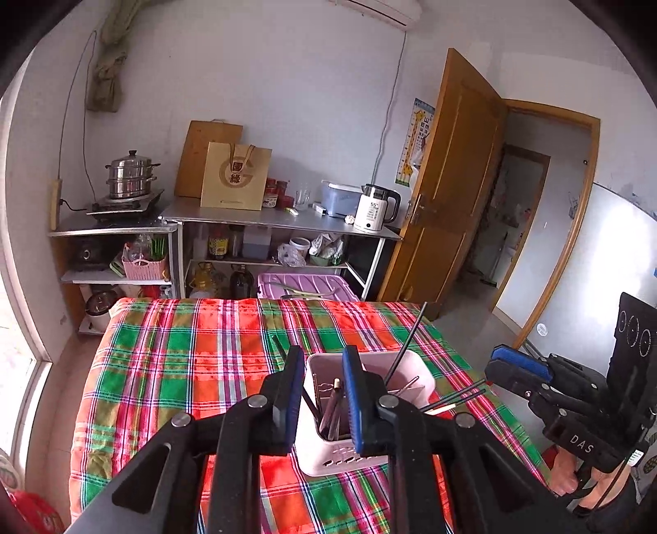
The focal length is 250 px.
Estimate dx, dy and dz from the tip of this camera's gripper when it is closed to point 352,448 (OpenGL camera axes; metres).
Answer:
(0.029, -0.140, -0.102)

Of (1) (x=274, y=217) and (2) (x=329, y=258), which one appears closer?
(1) (x=274, y=217)

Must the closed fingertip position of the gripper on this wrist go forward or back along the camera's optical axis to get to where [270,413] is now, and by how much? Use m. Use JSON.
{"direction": "back", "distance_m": 0.054}

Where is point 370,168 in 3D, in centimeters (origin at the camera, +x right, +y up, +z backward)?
(30.2, 79.1, -153.1)

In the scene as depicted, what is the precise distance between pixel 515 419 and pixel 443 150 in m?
1.321

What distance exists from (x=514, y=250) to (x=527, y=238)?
3.787 ft

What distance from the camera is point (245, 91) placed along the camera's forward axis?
103.2 cm

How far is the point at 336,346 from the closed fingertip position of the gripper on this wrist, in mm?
376

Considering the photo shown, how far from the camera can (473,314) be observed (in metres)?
2.389

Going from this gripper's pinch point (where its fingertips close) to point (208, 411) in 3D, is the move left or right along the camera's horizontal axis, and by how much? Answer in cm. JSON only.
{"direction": "left", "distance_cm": 16.6}

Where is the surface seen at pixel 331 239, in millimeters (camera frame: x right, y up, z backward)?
(35, 285, -1479)

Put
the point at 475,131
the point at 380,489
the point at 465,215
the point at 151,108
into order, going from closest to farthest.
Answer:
the point at 380,489 < the point at 151,108 < the point at 475,131 < the point at 465,215

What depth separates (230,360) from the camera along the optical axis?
396 millimetres

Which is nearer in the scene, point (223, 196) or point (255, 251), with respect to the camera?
point (223, 196)

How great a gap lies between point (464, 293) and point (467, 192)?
176.0 centimetres

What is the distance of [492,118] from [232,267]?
80.02 inches

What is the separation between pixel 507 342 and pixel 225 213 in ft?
8.693

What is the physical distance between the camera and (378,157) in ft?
4.941

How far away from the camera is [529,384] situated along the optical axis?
123mm

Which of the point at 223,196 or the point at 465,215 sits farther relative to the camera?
the point at 465,215

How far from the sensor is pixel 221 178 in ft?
3.374

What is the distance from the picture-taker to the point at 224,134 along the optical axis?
110.4 cm

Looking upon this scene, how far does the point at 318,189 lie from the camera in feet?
4.889

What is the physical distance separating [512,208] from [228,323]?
398.3 centimetres

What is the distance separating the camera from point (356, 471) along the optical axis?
274mm

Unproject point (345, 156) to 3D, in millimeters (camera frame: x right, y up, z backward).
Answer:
(125, 822, -1435)

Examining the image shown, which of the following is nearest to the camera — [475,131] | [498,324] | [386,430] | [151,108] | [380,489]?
[386,430]
